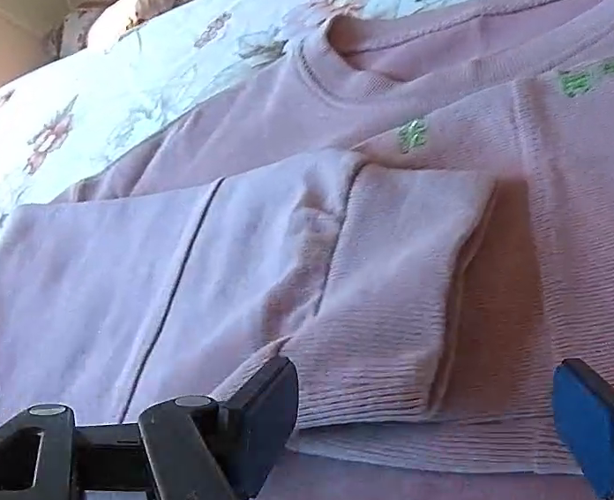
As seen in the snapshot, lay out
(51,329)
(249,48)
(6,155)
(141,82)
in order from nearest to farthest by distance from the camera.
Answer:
1. (51,329)
2. (249,48)
3. (141,82)
4. (6,155)

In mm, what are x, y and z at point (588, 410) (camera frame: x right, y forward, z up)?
(46, 101, -28)

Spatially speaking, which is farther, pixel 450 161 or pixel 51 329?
pixel 51 329

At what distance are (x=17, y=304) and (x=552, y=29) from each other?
321 mm

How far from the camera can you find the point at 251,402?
0.107m

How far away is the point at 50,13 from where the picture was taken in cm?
153.0

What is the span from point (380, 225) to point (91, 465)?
0.151 meters

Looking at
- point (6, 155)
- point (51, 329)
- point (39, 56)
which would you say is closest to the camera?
point (51, 329)

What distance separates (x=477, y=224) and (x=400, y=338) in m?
0.048

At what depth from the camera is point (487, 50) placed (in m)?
0.277

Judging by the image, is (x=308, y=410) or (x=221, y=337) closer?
(x=308, y=410)

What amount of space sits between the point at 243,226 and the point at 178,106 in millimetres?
169

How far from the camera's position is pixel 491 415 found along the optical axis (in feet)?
0.563

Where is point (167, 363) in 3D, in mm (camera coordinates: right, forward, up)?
(-57, 259, -45)

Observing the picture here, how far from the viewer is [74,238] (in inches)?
14.57

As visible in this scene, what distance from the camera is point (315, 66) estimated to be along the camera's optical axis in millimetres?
335

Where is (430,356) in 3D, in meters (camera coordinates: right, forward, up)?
(0.033, 0.179, -0.030)

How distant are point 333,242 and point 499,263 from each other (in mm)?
61

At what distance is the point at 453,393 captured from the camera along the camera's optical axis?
18.2 cm

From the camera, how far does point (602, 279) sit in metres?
0.178

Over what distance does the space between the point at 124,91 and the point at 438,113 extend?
1.011ft

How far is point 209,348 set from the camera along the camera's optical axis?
24.6cm

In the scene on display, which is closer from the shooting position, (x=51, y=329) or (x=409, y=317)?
(x=409, y=317)
